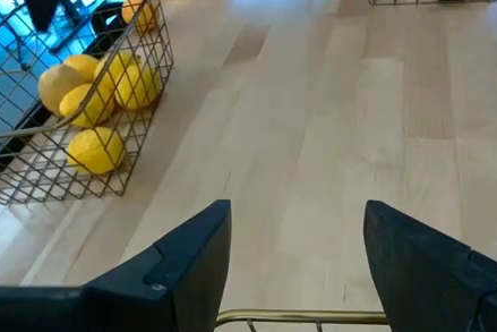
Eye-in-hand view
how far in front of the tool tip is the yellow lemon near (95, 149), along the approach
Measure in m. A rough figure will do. 0.27 metres
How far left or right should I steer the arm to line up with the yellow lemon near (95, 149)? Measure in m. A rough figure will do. 0.18 metres left
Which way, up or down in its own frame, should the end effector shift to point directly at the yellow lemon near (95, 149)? down
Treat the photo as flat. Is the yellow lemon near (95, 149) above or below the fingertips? above
